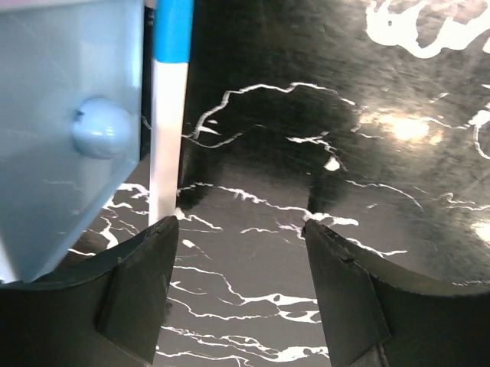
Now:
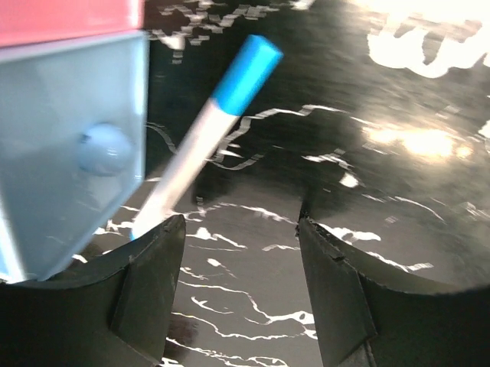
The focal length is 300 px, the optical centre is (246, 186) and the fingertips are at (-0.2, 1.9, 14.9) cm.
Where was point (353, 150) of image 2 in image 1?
[338, 132]
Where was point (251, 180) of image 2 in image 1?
[229, 160]
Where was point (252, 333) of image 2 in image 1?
[226, 313]
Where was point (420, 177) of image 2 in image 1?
[403, 163]
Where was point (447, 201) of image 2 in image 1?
[427, 189]
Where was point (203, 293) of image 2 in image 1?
[176, 274]
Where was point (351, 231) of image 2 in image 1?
[331, 216]
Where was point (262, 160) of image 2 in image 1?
[242, 139]
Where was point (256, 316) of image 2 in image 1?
[230, 297]
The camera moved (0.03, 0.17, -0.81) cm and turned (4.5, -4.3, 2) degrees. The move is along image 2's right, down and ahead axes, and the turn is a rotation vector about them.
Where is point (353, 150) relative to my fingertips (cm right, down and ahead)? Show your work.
In image 1: (338, 132)
Lens distortion: small
With the camera's turn undone = (338, 132) rotated by (-4.5, 4.3, -2) degrees = (360, 151)
Disparity in x = 360 - 353 = 7 px, too small to triangulate
Depth by eye ≈ 13.1 cm
Right of the camera = (x - centre x) × depth / focal length = (353 - 246) × 13.1 / 300 = 4.7 cm
Down from the camera = (y - centre y) × depth / focal length = (150 - 186) × 13.1 / 300 = -1.6 cm
From the fingertips = (right, down, depth) - fingertips = (4.7, -1.6, 13.1) - (-0.2, 1.9, 14.9) = (4.9, -3.5, -1.8) cm
Is that point where the fingertips would close? no
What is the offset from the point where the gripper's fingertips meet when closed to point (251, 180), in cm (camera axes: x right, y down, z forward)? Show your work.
In image 1: (229, 160)
Lens distortion: small
With the camera's turn undone = (229, 160) rotated by (-4.5, 4.3, -2) degrees = (251, 184)
Disparity in y = 184 - 180 = 4 px, too small to triangulate
Depth by eye ≈ 14.7 cm
Right of the camera = (x - centre x) × depth / focal length = (251 - 246) × 14.7 / 300 = 0.2 cm
Down from the camera = (y - centre y) × depth / focal length = (180 - 186) × 14.7 / 300 = -0.3 cm
From the fingertips = (right, down, depth) - fingertips = (0.2, -0.3, 14.7) - (-0.2, 1.9, 14.9) = (0.4, -2.2, -0.2) cm
Is that point where the fingertips would close? no
